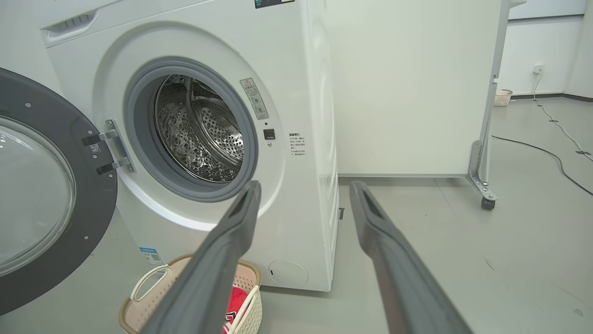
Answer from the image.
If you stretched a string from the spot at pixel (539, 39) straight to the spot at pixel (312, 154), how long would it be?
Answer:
Straight line: 387.0 centimetres.
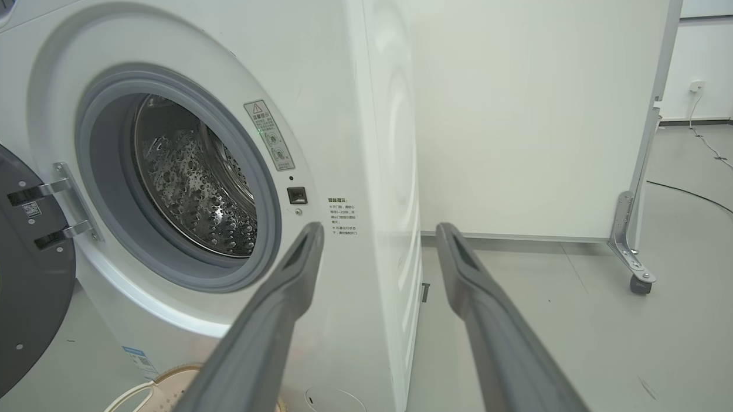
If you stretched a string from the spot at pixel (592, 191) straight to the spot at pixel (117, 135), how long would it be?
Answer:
Straight line: 113.0 centimetres.
